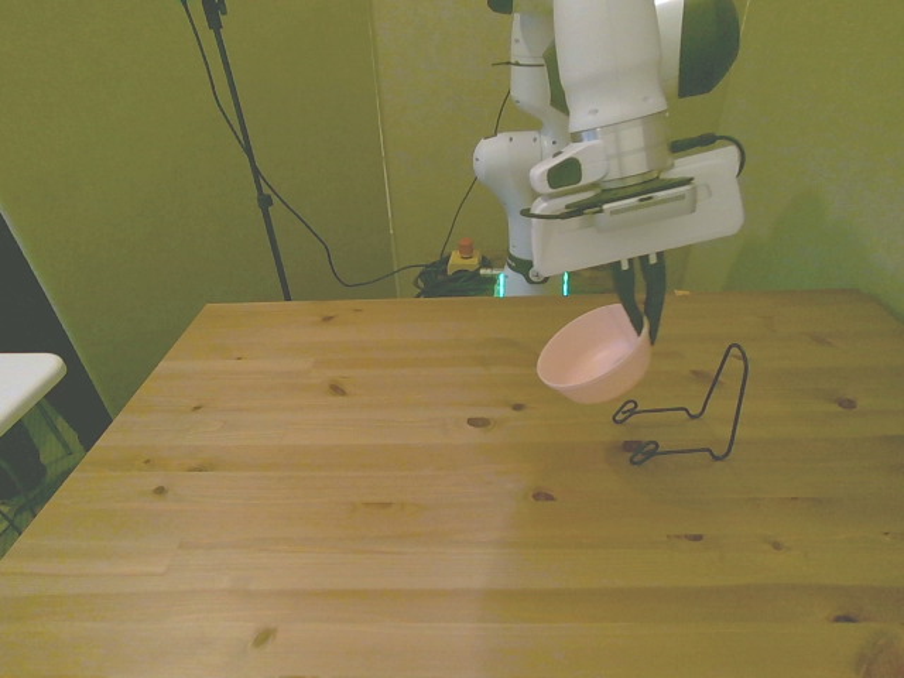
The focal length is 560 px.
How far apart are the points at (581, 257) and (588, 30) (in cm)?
19.1
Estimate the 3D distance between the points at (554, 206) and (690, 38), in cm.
19.3
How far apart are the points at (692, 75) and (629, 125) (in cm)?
11.8
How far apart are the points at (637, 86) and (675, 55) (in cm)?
9.1
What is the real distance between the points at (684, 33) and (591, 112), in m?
0.13
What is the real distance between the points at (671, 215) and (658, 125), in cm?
8.3
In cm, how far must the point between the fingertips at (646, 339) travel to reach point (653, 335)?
1.5
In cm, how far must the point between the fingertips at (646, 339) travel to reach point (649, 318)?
2.9
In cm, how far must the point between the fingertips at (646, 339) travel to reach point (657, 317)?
3.1
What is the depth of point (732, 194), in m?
0.50
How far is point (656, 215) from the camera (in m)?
0.52
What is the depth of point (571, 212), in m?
0.52
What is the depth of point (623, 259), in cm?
54.4
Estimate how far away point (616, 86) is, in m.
0.46
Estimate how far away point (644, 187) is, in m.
0.50
